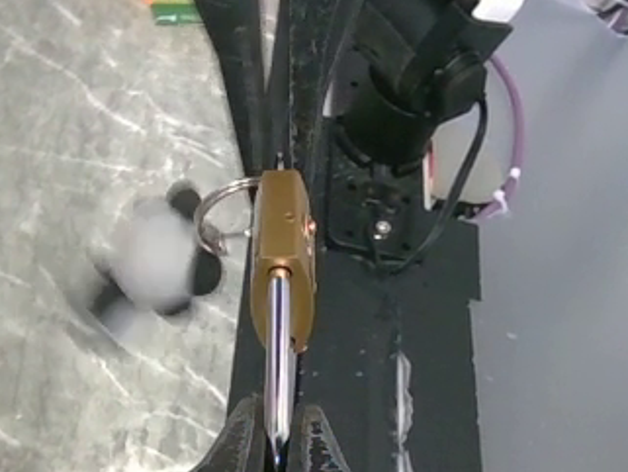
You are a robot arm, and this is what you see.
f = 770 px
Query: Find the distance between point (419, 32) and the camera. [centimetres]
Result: 45.0 cm.
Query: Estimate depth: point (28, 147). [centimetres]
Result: 48.5 cm.
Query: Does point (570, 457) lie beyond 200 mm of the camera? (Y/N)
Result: Y.
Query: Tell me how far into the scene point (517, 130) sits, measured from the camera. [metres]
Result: 0.630 m.
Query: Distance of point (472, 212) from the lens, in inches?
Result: 22.1 in.
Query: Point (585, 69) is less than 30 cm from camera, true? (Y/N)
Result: N.
